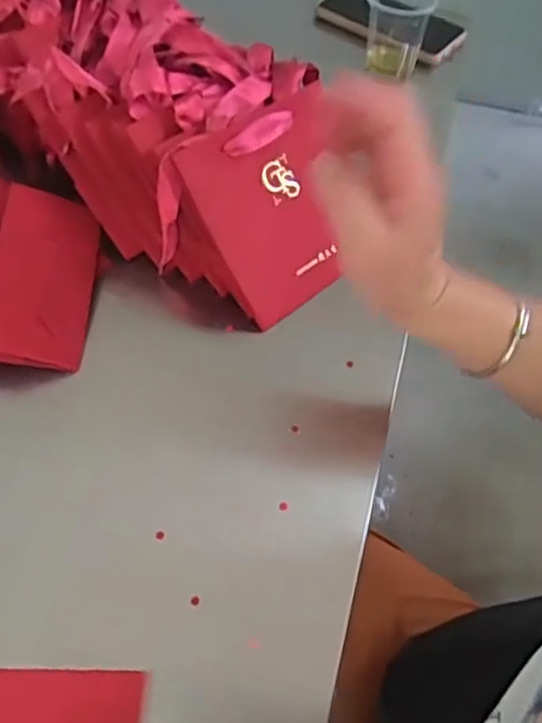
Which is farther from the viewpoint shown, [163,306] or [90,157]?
[163,306]

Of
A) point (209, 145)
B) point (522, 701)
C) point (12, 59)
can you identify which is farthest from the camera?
point (12, 59)

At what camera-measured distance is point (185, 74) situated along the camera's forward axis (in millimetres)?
469

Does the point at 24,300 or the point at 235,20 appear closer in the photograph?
the point at 24,300

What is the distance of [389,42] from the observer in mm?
693

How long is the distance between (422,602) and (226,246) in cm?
31.8

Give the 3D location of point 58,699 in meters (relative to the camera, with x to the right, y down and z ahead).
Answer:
(-0.108, 0.172, 0.340)

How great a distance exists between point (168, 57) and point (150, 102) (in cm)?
4.6

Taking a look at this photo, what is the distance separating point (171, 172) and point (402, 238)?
0.622 feet

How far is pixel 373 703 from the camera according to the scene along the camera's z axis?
1.554 feet

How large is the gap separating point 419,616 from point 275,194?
34.4 cm

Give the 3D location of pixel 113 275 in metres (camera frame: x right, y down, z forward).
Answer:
(-0.124, -0.069, 0.511)

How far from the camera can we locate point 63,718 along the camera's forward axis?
1.097ft

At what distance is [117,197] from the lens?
1.598ft

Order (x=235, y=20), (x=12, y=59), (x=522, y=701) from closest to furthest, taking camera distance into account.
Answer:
(x=522, y=701) → (x=12, y=59) → (x=235, y=20)

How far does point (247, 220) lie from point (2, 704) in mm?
329

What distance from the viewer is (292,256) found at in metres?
0.489

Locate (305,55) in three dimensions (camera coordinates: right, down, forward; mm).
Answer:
(43, -378, 780)

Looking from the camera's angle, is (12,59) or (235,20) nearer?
(12,59)

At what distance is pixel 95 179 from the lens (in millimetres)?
487

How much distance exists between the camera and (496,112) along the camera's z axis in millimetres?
1928

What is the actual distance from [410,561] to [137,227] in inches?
13.84

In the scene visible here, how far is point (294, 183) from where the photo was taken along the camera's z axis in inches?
19.05
